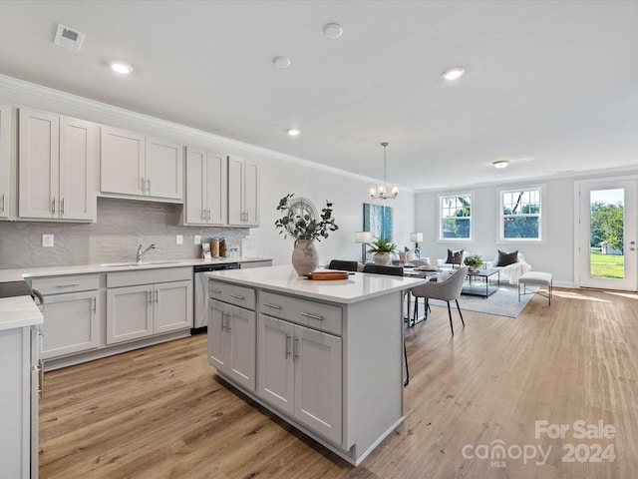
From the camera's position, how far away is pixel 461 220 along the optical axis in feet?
28.2

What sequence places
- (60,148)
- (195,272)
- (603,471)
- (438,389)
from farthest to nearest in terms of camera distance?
(195,272) > (60,148) > (438,389) > (603,471)

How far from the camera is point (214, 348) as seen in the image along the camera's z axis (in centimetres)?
248

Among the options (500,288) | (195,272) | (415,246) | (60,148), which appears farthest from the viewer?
(415,246)

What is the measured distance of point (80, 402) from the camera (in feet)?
7.14

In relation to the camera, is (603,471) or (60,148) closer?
(603,471)

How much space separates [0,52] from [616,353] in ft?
20.0

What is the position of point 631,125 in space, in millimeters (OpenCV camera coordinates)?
(3961, -1447, 3818)

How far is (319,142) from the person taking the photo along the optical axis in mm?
4516

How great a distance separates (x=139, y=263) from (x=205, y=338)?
1143mm

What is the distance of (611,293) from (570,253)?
1099 millimetres

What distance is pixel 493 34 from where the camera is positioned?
2.09m

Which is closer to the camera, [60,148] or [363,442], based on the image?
[363,442]

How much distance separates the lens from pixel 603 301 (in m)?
5.35

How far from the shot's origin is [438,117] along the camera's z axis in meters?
3.56

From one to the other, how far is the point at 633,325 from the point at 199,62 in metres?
5.88

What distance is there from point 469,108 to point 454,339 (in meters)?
2.59

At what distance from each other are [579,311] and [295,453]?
5162mm

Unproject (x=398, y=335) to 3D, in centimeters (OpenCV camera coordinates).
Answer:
(50, 61, 192)

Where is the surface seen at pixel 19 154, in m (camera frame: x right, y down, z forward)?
(-2.57, -0.73, 2.59)

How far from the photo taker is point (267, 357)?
1954 mm

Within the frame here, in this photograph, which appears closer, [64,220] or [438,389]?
[438,389]

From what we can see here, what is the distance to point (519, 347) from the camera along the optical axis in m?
3.21
